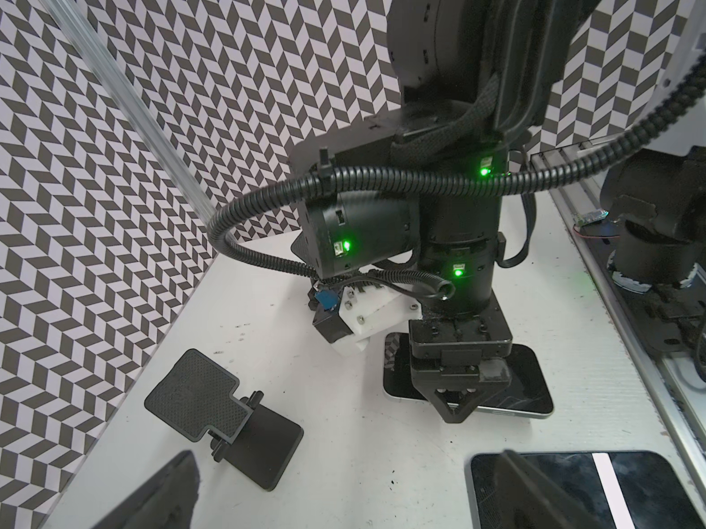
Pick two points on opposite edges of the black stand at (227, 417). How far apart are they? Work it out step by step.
Actual size ≈ 15.6 cm
Edge pixels: (168, 373), (288, 463)
Size in pixels = √((288 − 168)² + (463 − 373)²) = 150 px
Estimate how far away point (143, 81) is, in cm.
57.3
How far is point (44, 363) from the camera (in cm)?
44.2
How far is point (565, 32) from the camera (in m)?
0.108
